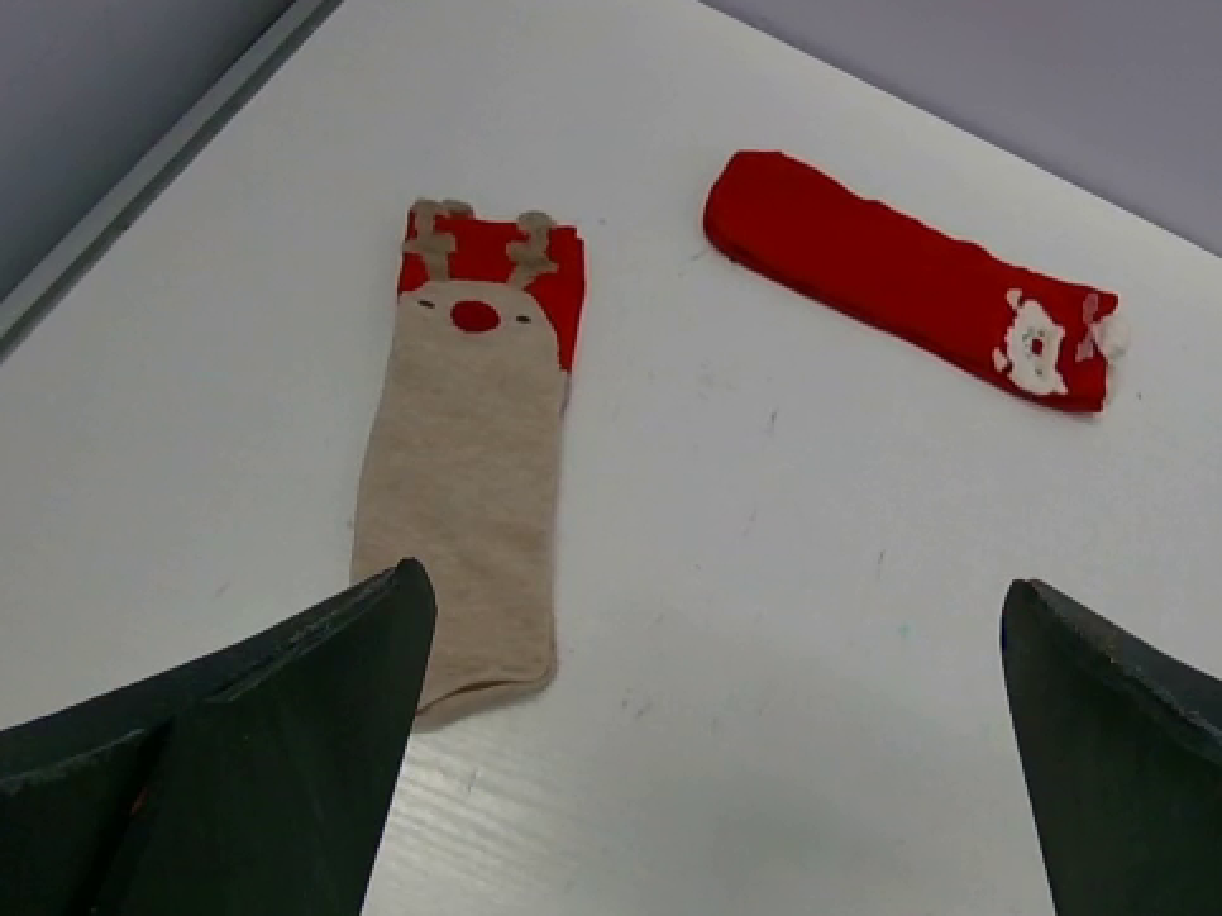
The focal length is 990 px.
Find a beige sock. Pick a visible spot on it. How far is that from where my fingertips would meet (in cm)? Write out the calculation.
Where the fingertips would meet: pixel (715, 597), depth ≈ 14.9 cm
Beige sock: pixel (469, 474), depth ≈ 41.3 cm
Forward = object depth - fingertip depth = 41.3 - 14.9 = 26.4 cm
Right of the fingertips ≈ -11.3 cm
Down from the fingertips ≈ -2.0 cm
Straight-line distance = sqrt(forward^2 + right^2 + down^2) = sqrt(26.4^2 + (-11.3)^2 + (-2.0)^2) = 28.8 cm
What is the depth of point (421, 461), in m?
0.411
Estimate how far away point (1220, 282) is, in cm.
63.2
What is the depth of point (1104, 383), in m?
0.540
